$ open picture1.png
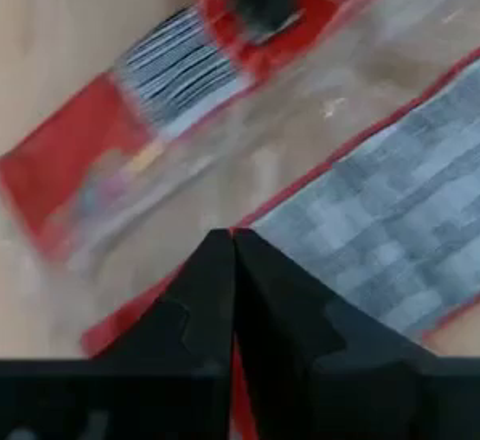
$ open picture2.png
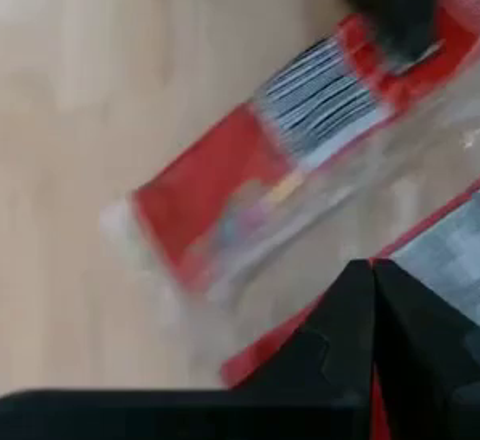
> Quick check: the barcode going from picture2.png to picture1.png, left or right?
Left
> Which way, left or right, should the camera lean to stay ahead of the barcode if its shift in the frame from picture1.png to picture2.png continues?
Right
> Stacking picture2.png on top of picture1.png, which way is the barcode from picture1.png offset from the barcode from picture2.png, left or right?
Left
